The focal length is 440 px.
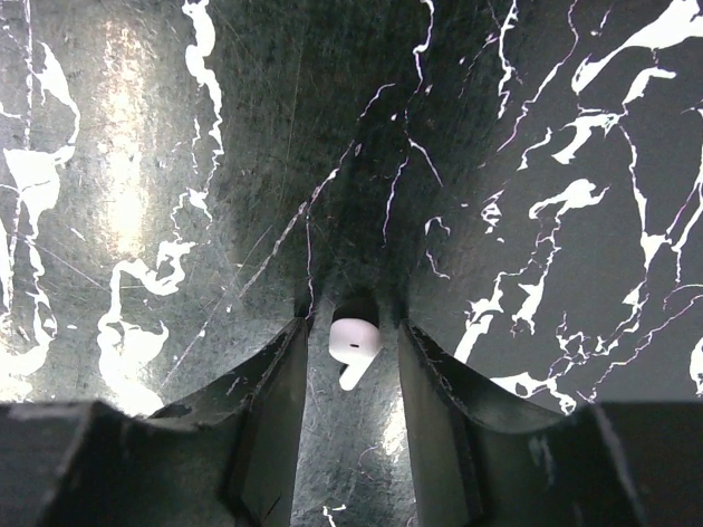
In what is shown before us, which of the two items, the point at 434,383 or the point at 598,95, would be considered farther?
the point at 598,95

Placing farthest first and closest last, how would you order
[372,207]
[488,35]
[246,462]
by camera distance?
[372,207]
[488,35]
[246,462]

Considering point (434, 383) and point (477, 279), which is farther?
point (477, 279)

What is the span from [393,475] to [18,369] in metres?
0.154

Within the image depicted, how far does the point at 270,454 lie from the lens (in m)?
0.086

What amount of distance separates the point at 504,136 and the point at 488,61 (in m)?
0.021

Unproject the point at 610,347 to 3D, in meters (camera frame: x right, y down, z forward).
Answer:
(0.098, 0.032, 0.162)

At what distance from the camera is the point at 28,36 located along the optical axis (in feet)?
0.355

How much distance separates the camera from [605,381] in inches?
6.69

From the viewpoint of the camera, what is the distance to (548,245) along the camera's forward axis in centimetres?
14.1

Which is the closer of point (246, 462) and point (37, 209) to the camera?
point (246, 462)

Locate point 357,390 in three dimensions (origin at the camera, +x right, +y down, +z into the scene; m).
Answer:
(0.002, 0.049, 0.167)

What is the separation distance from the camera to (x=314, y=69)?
11.4 cm

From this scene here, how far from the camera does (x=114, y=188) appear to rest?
4.99 inches

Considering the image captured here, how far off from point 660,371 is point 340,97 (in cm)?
16.0

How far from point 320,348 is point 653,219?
118 millimetres

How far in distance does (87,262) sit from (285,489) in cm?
9.3

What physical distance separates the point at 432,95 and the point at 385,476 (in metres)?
0.158

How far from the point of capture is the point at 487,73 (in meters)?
0.116

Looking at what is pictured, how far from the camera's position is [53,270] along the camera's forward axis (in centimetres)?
13.9

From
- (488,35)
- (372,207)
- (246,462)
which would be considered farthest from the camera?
(372,207)

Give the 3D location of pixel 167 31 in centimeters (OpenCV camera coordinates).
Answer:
(-4.6, -5.8, 10.9)

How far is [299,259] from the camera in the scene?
140 millimetres
